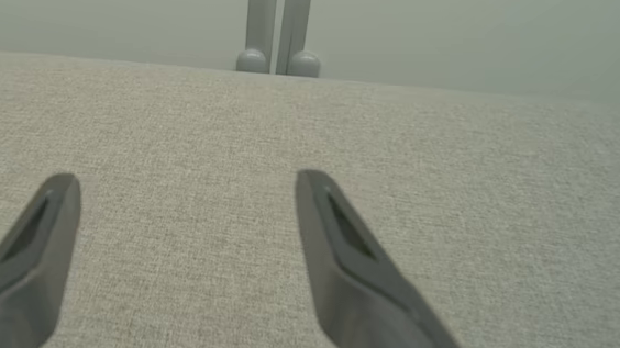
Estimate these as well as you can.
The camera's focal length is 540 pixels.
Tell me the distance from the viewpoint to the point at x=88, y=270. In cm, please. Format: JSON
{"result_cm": 22.5}
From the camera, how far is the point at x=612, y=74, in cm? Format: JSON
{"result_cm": 75.6}
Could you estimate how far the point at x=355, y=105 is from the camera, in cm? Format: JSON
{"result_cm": 38.8}
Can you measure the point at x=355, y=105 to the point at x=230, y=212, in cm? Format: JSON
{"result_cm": 15.1}
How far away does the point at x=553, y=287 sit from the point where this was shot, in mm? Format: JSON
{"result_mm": 269}
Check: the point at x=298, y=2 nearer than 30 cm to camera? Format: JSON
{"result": false}
